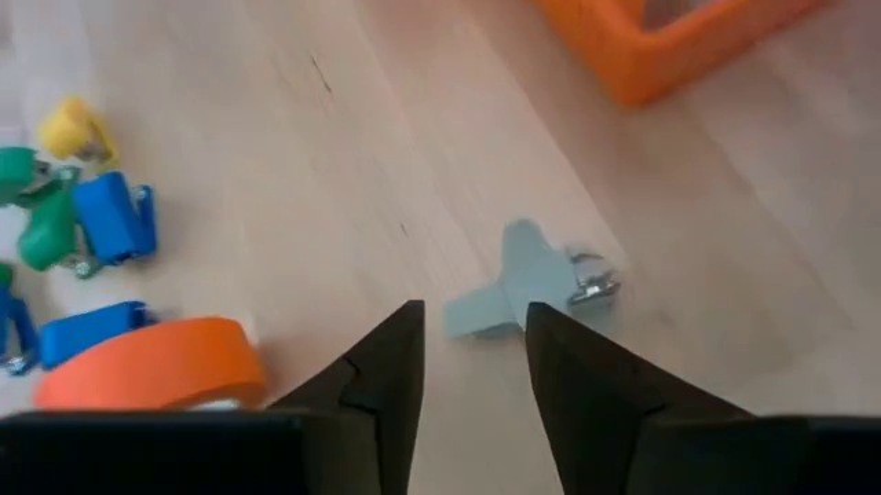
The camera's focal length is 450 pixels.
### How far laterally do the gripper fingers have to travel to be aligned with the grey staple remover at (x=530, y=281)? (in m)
0.020 right

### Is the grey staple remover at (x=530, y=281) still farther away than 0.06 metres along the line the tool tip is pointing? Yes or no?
no

